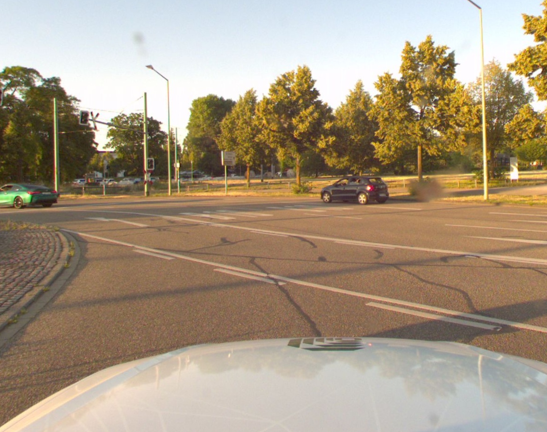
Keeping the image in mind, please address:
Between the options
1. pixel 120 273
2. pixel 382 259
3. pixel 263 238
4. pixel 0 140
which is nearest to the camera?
pixel 120 273

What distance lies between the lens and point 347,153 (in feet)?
124

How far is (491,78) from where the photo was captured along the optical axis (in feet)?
97.9

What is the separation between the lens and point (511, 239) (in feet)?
31.7

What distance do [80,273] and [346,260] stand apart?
4.22 meters

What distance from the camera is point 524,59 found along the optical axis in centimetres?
1837

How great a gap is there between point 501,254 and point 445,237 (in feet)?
7.29

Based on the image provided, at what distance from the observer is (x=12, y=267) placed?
7763 millimetres

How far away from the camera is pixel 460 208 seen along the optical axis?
59.9 feet

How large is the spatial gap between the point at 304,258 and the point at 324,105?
26342 mm

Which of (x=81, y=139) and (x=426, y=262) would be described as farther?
(x=81, y=139)

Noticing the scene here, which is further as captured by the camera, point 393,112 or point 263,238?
point 393,112

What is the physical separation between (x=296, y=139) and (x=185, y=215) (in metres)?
17.0

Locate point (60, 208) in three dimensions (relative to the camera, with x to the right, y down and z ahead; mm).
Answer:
(-11111, -472, 25391)

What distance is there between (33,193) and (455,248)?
921 inches

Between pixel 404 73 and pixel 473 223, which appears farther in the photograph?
pixel 404 73

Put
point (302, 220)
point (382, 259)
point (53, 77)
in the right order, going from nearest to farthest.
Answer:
point (382, 259)
point (302, 220)
point (53, 77)

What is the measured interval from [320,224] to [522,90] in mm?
23234

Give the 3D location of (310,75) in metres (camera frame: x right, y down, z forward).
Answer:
(2.82, -10.23, 32.44)

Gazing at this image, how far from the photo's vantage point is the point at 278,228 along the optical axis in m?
12.7

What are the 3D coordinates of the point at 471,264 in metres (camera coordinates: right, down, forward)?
(3.29, 0.79, 7.30)

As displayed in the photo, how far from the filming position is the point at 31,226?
14416mm

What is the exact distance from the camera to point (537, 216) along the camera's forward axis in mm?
14542
